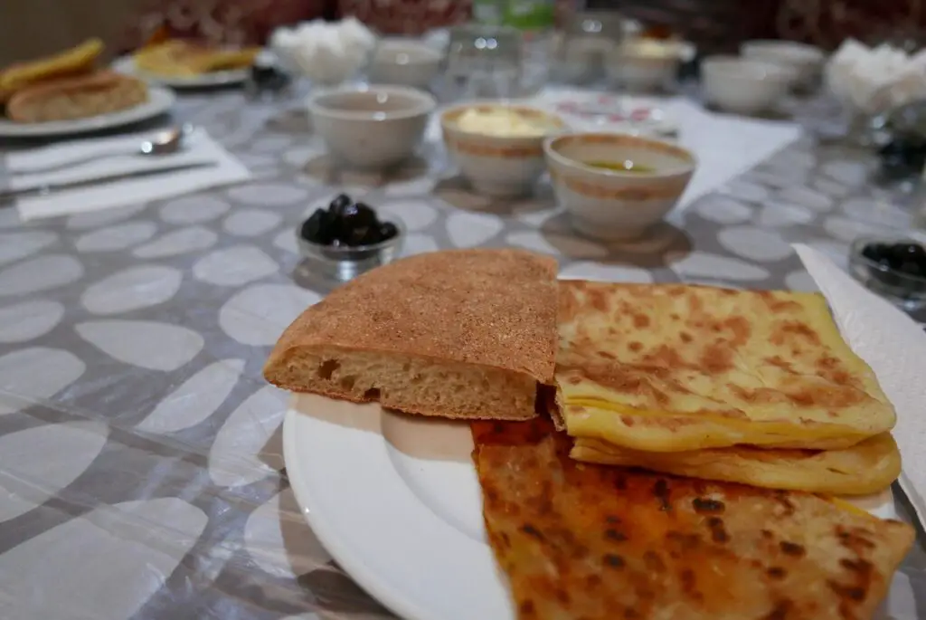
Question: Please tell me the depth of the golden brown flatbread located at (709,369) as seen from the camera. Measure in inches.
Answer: ~13.9 inches

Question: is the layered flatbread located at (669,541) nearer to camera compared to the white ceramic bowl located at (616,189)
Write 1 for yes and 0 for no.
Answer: 1

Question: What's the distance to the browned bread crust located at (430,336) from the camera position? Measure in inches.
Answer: ~13.8 inches

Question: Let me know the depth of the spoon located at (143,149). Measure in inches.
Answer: ~23.7 inches

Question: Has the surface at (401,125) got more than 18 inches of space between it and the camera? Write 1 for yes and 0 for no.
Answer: 1

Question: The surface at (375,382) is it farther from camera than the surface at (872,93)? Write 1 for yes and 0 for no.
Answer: 0

